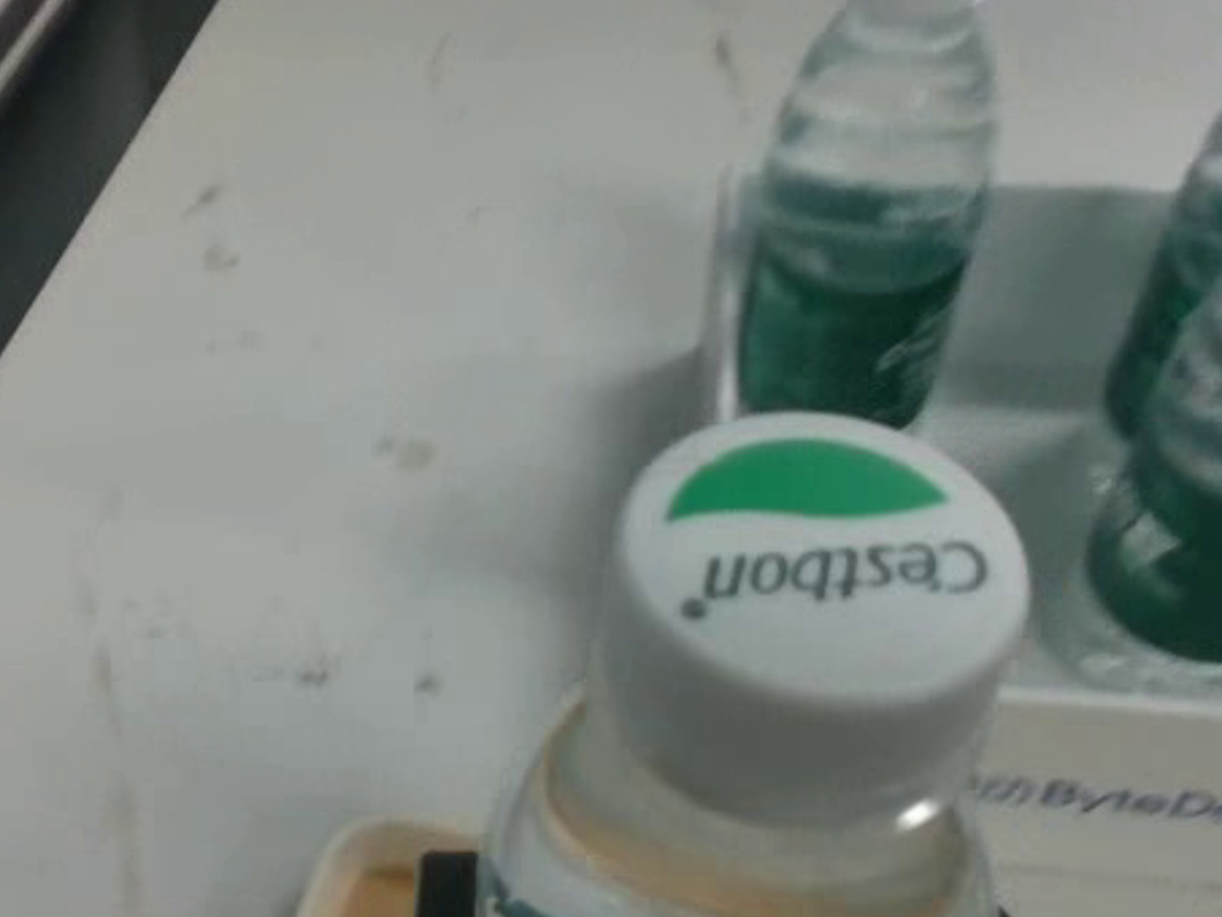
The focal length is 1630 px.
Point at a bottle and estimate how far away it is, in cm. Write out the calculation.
Location: (885, 136)
Endpoints: (759, 186), (979, 215)
Apparent size = sqrt((979 - 759)**2 + (215 - 186)**2) = 222 px
Physical size ~ 5.9 cm
Distance = focal length * physical size / apparent size = 1630 * 5.9 / 222 = 43.3 cm
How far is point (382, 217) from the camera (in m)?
0.630
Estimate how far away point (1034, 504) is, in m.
0.530
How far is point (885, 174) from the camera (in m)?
0.430
